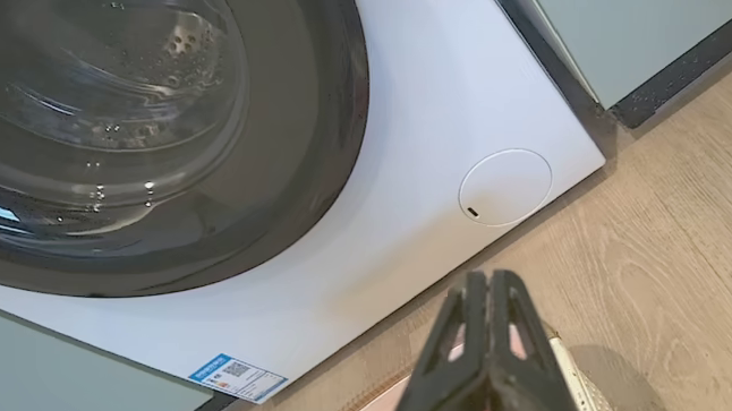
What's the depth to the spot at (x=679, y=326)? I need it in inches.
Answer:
Around 19.5 inches.
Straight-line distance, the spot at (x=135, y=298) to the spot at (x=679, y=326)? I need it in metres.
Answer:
About 0.582 metres apart.
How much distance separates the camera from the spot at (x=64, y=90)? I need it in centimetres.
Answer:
Roughly 54.9 centimetres.
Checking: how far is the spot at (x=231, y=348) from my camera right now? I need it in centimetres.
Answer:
76.5 centimetres or so.
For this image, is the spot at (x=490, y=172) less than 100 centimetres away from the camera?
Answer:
Yes.
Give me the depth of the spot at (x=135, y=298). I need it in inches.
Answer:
Its depth is about 27.0 inches.
